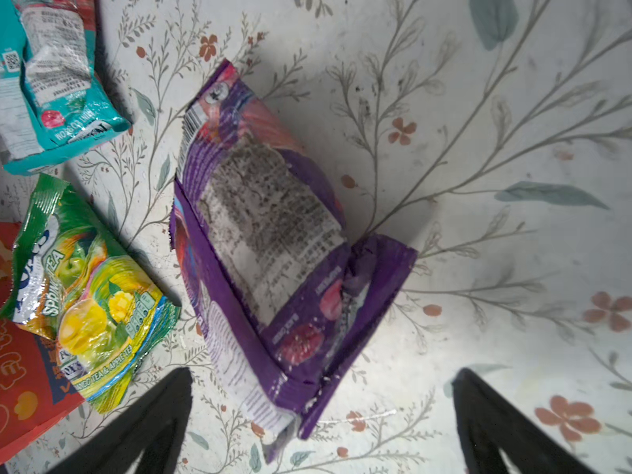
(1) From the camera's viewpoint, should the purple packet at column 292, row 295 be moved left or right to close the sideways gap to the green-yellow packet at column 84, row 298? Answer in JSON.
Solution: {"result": "left"}
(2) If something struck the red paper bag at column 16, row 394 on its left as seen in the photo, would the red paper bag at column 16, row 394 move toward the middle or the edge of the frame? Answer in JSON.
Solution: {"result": "the middle"}
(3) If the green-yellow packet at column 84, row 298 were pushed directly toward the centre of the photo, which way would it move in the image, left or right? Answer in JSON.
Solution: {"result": "right"}
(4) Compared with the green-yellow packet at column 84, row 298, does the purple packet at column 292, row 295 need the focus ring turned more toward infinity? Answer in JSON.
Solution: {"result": "no"}
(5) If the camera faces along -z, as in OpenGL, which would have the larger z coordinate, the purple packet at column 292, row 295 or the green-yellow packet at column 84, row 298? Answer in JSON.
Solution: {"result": "the purple packet"}
